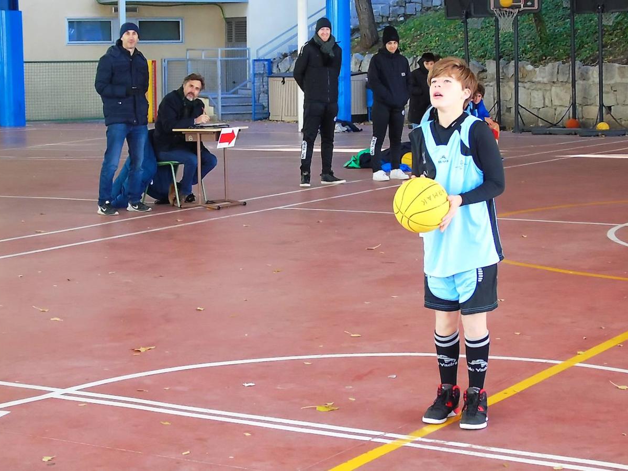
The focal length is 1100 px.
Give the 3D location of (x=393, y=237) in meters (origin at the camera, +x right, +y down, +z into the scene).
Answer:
(0.73, 0.02, 10.16)

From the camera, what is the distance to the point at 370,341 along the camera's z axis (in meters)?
6.34

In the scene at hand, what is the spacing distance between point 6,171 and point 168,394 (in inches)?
499

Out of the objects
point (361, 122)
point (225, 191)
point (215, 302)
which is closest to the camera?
point (215, 302)

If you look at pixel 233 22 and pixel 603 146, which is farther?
pixel 233 22

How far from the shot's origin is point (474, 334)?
4815 millimetres

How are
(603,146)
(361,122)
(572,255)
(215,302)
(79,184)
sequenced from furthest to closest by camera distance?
(361,122), (603,146), (79,184), (572,255), (215,302)

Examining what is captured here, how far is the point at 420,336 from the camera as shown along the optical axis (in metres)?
6.43

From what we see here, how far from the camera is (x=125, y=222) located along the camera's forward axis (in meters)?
11.3

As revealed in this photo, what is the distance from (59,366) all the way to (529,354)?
2555mm

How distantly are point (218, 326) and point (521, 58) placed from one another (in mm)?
22895

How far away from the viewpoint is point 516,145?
21.1 metres

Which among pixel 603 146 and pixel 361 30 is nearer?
pixel 603 146

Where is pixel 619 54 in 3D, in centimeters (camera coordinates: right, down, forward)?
(730, -432, 2621)

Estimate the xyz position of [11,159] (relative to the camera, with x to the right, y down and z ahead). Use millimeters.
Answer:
(-5331, -1334, 19309)

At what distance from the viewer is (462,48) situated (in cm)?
3066

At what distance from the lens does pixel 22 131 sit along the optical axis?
90.1ft

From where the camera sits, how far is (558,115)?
26068 millimetres

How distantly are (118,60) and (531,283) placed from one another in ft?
17.9

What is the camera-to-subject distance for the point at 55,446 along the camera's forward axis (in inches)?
182

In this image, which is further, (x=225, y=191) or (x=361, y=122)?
(x=361, y=122)

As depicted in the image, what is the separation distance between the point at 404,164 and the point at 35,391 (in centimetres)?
1077

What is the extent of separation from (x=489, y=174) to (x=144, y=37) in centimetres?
3036
